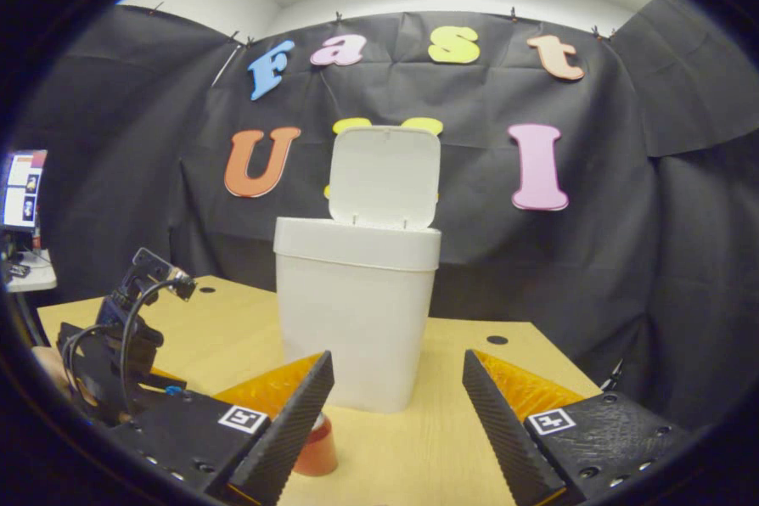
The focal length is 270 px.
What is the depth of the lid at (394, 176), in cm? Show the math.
Physical size ≈ 19.3 cm
Edge pixels: (330, 172), (438, 180)
Apparent size = √((438 − 330)² + (180 − 172)²) = 108 px
Depth = focal length × physical size ÷ apparent size = 270 × 19.3 ÷ 108 = 48.2 cm
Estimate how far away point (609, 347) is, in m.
0.631
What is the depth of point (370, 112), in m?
0.783
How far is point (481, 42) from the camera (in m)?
0.722
